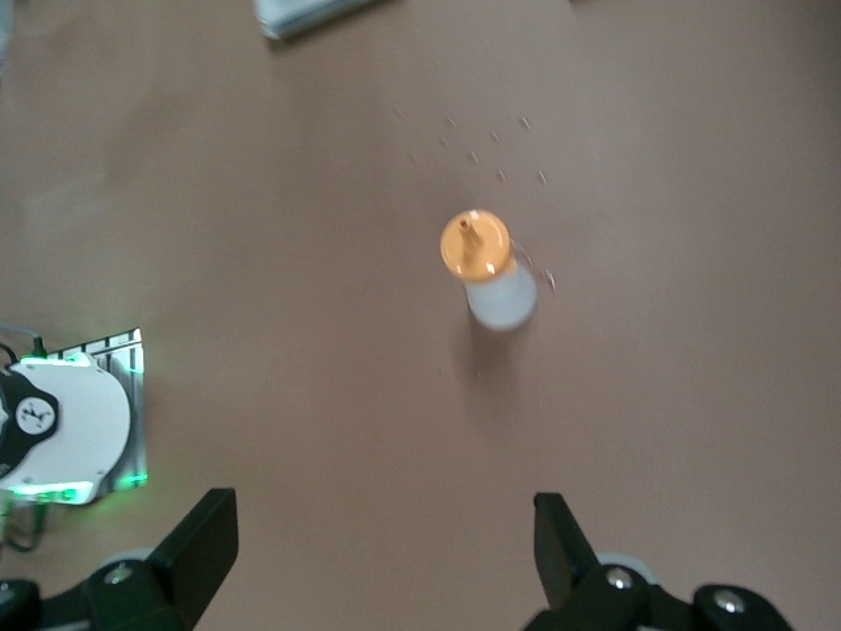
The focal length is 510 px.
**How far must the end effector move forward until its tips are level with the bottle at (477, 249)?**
21.9 centimeters.

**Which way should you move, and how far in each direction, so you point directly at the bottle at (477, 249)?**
5.2 centimeters right, then 8.5 centimeters up.

